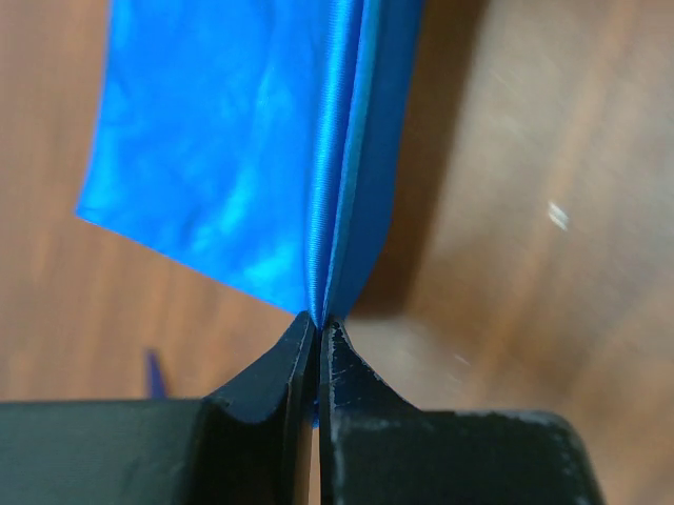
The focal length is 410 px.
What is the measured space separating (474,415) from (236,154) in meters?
0.20

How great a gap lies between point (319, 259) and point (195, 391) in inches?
6.55

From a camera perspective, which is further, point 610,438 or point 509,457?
point 610,438

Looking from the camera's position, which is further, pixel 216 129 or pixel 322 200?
pixel 216 129

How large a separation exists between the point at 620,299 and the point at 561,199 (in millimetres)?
43

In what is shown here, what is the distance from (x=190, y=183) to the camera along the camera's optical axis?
0.732 feet

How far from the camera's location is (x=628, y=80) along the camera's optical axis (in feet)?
0.48

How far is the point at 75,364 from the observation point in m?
0.29

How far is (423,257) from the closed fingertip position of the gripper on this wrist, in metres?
0.06

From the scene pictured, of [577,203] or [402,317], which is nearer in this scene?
[577,203]

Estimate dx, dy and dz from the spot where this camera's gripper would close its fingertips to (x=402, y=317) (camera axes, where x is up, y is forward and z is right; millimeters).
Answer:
(-4, 41, 35)

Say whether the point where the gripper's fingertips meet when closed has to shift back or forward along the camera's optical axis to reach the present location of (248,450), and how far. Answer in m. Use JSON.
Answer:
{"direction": "back", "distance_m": 0.102}

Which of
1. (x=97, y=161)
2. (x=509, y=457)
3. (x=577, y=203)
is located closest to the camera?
(x=509, y=457)

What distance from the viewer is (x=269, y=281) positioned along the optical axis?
0.694ft

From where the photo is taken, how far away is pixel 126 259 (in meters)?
0.26

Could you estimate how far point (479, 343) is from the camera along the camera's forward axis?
0.17 m

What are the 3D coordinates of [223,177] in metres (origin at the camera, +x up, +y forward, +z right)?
(0.041, 0.213, -0.062)

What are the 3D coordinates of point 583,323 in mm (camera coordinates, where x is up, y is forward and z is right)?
(-26, 158, 93)

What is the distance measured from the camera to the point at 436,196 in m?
0.18

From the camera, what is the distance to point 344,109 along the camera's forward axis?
129 mm

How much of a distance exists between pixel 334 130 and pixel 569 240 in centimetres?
10.0

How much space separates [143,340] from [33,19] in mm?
231

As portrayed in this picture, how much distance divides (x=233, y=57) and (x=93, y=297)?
0.19 m

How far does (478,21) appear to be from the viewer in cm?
16.4

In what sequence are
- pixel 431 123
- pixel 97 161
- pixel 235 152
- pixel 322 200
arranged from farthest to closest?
pixel 97 161 > pixel 235 152 > pixel 431 123 > pixel 322 200

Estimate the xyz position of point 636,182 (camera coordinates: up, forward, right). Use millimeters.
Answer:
(27, 146, 106)

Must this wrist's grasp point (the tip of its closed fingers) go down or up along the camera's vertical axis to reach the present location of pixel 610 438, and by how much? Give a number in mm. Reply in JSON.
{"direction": "down", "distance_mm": 47}
